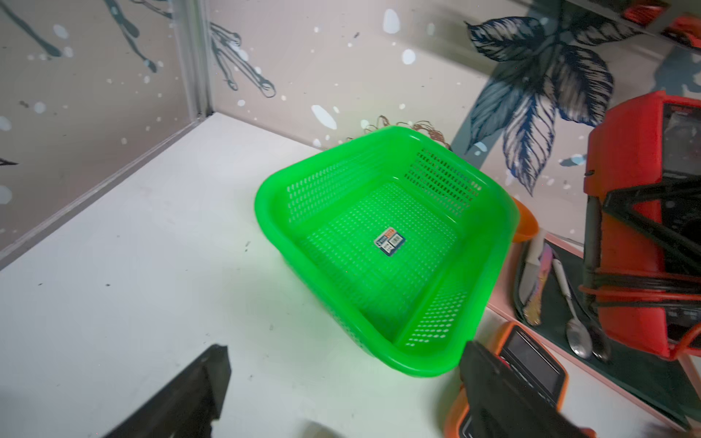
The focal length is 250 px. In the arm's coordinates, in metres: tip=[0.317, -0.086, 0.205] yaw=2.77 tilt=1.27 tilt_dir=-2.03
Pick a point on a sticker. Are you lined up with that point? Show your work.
Sticker: pixel (389, 241)
Going straight down, the gripper lands at: (288, 426)
Error right in the image: about 0.127 m
Error up in the image: about 0.224 m
Image right, in the arm's axes = (cos(yaw), sin(yaw)) = (cos(2.77), sin(2.77)) = (-0.932, 0.363)
Image up, in the arm's axes = (-sin(yaw), cos(yaw)) = (-0.363, -0.932)
Move = error right * image right + error up * image up = 0.127 * (-0.932, 0.363) + 0.224 * (-0.363, -0.932) = (-0.200, -0.163) m
New position = tip + move = (0.317, -0.086) + (-0.200, -0.163) = (0.117, -0.249) m
Distance to move = sqrt((-0.200)^2 + (-0.163)^2) = 0.258 m
Lined up (within 0.02 m)? 0.258 >= 0.02, so no
